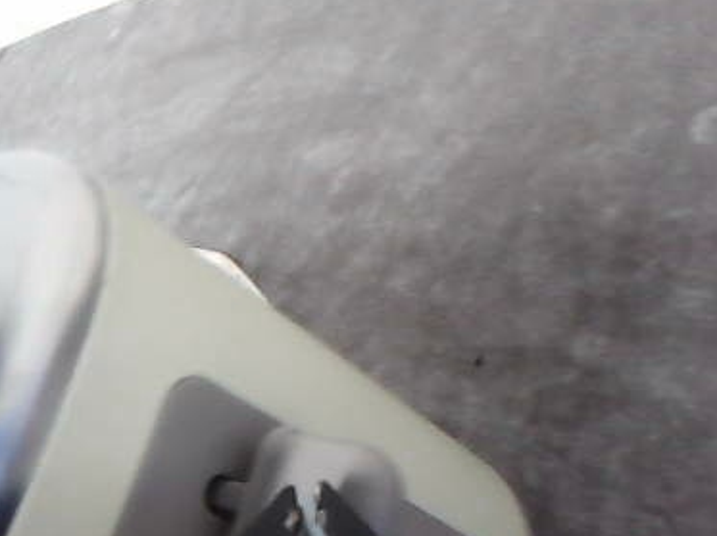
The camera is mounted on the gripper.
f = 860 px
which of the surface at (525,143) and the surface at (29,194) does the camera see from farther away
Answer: The surface at (525,143) is farther.
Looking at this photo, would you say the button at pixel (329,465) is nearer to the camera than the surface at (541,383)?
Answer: yes
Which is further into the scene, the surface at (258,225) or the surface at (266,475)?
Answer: That would be the surface at (258,225).
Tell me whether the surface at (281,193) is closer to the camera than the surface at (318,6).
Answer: yes
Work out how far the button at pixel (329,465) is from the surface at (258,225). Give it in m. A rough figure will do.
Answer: Around 0.31 meters.
